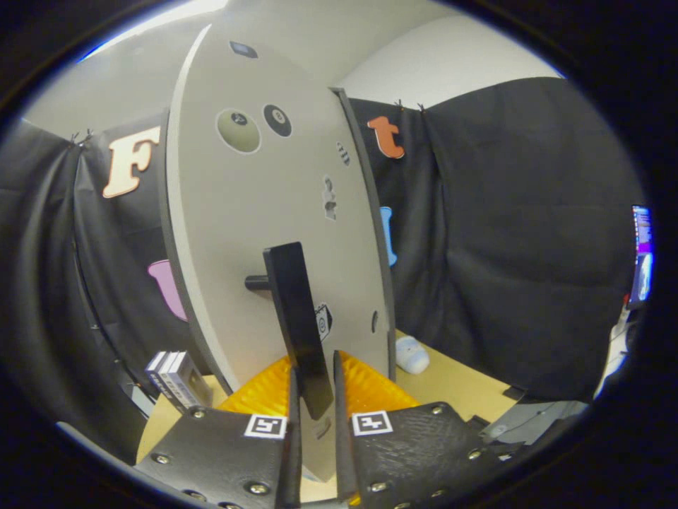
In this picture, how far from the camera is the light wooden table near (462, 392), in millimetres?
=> Roughly 504 millimetres from the viewpoint.
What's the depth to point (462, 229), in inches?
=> 40.6 inches.
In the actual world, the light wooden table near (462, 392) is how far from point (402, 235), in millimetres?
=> Roughly 776 millimetres in a straight line.
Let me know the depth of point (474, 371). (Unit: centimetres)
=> Depth: 59.0 centimetres.
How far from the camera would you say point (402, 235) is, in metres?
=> That's 1.022 metres.
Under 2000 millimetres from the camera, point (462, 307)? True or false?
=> true
